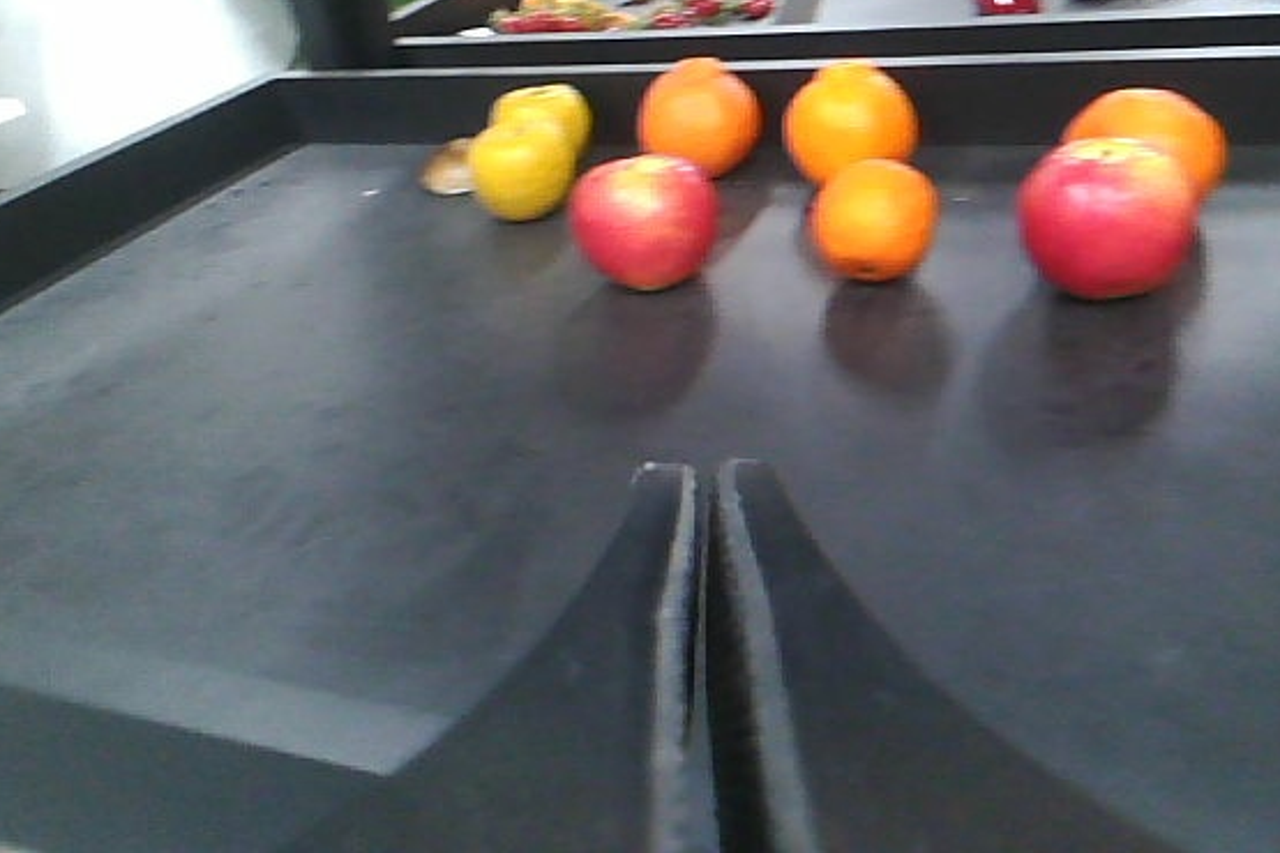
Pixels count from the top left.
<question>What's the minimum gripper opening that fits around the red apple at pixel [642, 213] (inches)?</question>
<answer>3.8 in</answer>
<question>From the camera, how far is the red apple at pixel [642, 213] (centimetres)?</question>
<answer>72.1 cm</answer>
